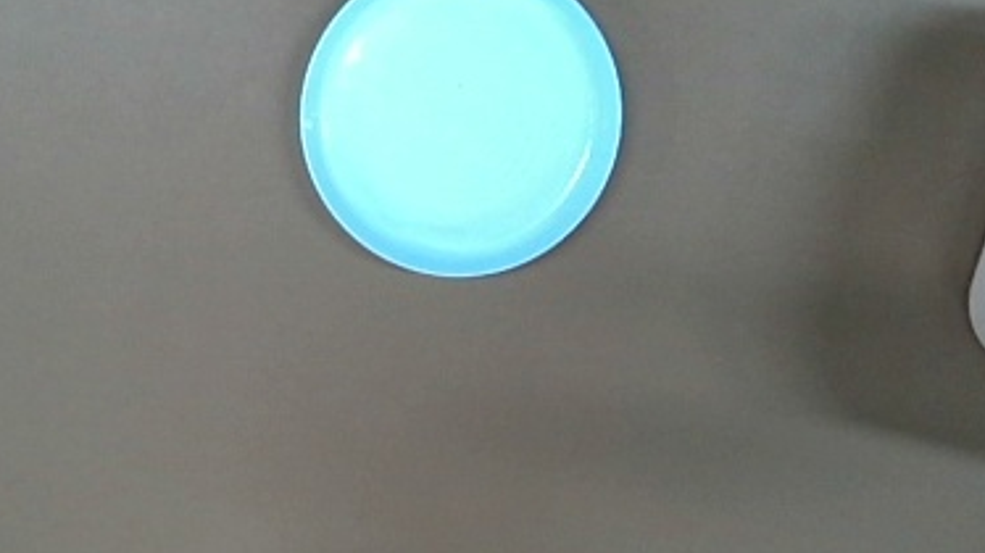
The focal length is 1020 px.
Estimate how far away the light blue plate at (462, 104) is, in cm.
58.8
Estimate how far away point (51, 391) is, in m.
0.65
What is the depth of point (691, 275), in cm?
61.7
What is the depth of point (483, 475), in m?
0.64
